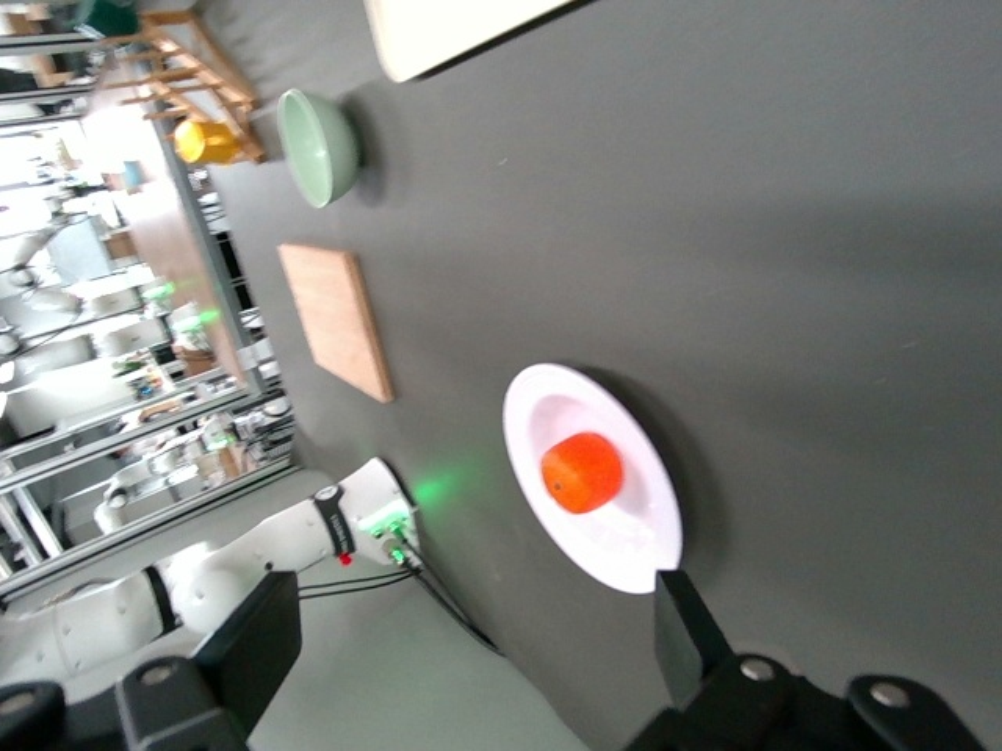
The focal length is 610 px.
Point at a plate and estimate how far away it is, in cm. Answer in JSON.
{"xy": [627, 554], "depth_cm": 53.8}
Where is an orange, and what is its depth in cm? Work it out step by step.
Location: (583, 474)
Edge pixels: (550, 492), (617, 452)
Size in the image = √((617 - 550)² + (492 - 452)²) = 78 px
Real size ≈ 6.8 cm
Distance from the camera = focal length × real size / size in the image = 610 × 6.8 / 78 = 53.2 cm
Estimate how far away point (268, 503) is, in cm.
154.1
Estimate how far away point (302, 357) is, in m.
1.35
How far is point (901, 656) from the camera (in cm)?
37.6
